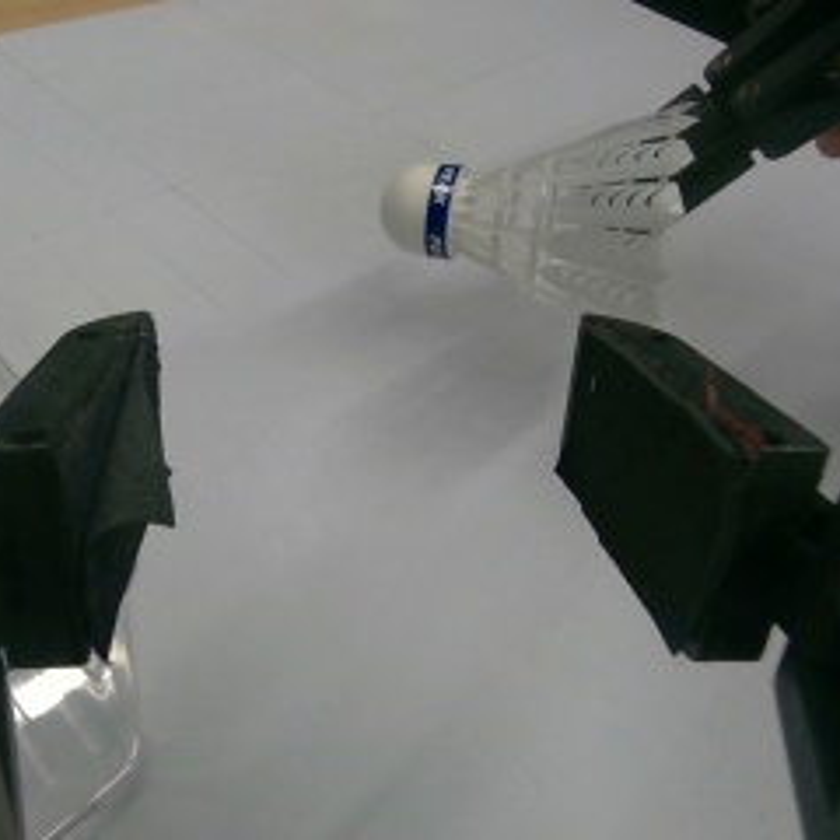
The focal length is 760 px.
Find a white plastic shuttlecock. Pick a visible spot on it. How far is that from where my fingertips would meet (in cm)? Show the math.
Where the fingertips would meet: pixel (360, 387), depth ≈ 10.8 cm
White plastic shuttlecock: pixel (558, 218), depth ≈ 18.9 cm
Ahead = object depth − fingertip depth = 18.9 − 10.8 = 8.1 cm
Right of the fingertips ≈ 5.3 cm
Down from the fingertips ≈ -4.6 cm
Straight-line distance = √(ahead² + right² + down²) = √(8.1² + 5.3² + (-4.6)²) = 10.7 cm
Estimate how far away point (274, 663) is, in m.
0.178
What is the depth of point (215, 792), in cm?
15.7
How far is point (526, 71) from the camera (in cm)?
43.4
